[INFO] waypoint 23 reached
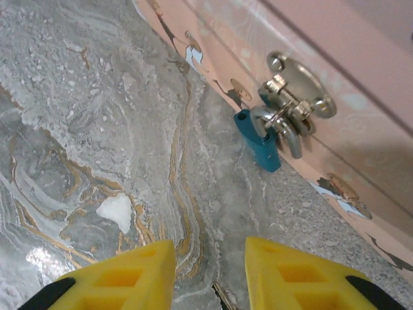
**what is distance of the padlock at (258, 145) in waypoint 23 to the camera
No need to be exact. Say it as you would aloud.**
Eleven centimetres.

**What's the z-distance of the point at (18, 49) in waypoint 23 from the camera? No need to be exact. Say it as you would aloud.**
Sixteen centimetres.

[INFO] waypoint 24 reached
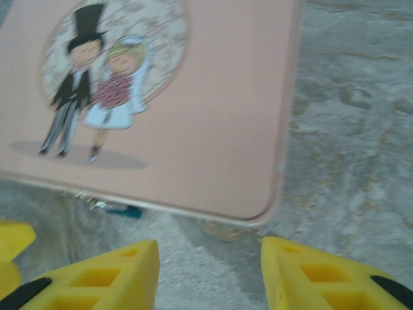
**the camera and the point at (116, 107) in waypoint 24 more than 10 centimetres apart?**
Yep.

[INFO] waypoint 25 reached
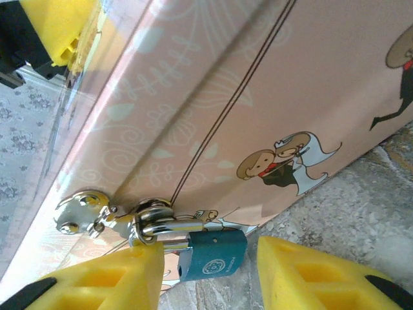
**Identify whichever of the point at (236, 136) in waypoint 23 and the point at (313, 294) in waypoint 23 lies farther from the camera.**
The point at (236, 136) in waypoint 23.

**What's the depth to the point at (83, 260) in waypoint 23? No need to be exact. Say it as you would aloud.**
Fourteen centimetres.

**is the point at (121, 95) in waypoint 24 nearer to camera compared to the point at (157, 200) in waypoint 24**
Nope.

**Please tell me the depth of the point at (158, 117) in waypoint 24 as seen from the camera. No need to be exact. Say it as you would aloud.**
Fifteen centimetres.

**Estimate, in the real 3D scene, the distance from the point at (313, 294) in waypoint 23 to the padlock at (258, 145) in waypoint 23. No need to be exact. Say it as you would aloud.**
Six centimetres.

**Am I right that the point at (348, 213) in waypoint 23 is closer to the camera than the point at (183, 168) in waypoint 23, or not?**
Yep.

